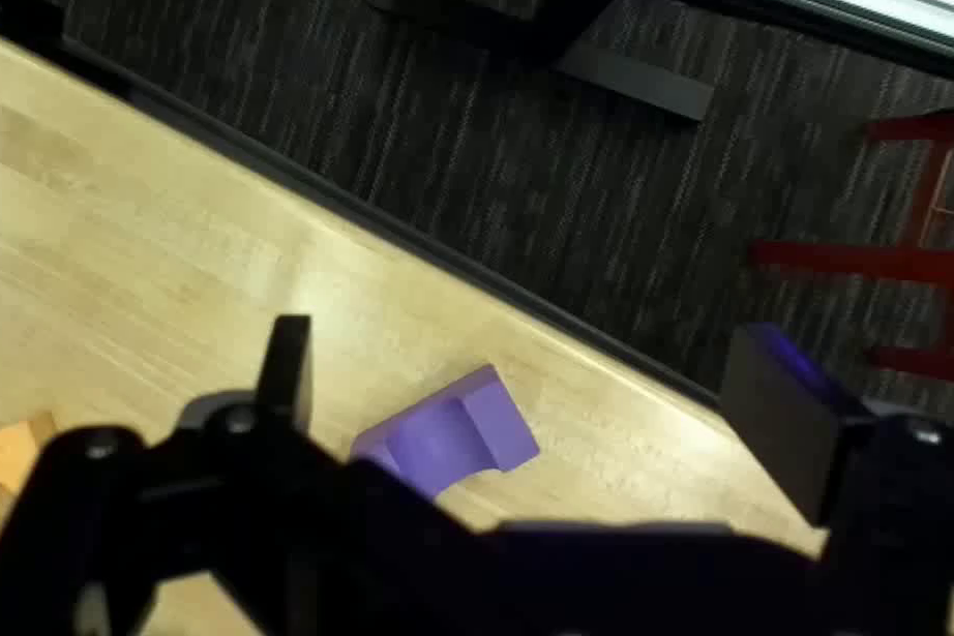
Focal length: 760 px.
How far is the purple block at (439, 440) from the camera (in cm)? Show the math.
Physical span ≈ 3.9 cm
Endpoints: (418, 402), (460, 479)
Span in the image = sqrt((460 - 418)^2 + (479 - 402)^2) = 88 px
Depth = focal length * physical span / span in the image = 760 * 3.9 / 88 = 33.7 cm
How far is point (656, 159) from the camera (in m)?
1.330
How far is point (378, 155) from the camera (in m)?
1.367
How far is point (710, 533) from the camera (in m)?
0.095
